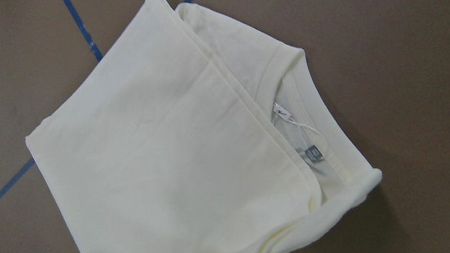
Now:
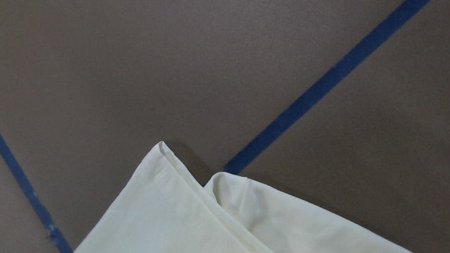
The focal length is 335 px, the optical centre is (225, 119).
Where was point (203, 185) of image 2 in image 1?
[174, 10]
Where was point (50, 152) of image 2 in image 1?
[94, 1]
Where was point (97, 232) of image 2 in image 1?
[116, 42]
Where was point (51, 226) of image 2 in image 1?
[91, 43]
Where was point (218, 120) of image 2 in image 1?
out of view
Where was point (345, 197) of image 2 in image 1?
[246, 13]
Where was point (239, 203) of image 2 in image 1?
[191, 18]
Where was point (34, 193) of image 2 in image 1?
[84, 25]
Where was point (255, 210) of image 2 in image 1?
[199, 21]
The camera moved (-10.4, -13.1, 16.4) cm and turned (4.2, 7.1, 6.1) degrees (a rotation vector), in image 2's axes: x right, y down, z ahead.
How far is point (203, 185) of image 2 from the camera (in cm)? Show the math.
Match in image 1: (174, 10)
Lens distortion: small
Without the rotation = (174, 10) rotated by (-4.2, -7.1, -6.1) degrees = (122, 42)
Parallax in y = 42 - 185 = -143 px
Pixels from centre = 42 - 119 = -77 px
Depth = (focal length × move down - pixels from centre × move ahead) / parallax = (335 × (-13.1) - (-77) × 16.4) / (-143) = (-4388.5 - (-1262.8)) / (-143) = -3125.7 / (-143) = 21.9 cm
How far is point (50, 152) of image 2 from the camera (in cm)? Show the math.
Match in image 1: (94, 1)
Lens distortion: small
Without the rotation = (94, 1) rotated by (-4.2, -7.1, -6.1) degrees = (36, 39)
Parallax in y = 39 - 152 = -113 px
Pixels from centre = 39 - 119 = -80 px
Depth = (focal length × move down - pixels from centre × move ahead) / parallax = (335 × (-13.1) - (-80) × 16.4) / (-113) = (-4388.5 - (-1312)) / (-113) = -3076.5 / (-113) = 27.2 cm
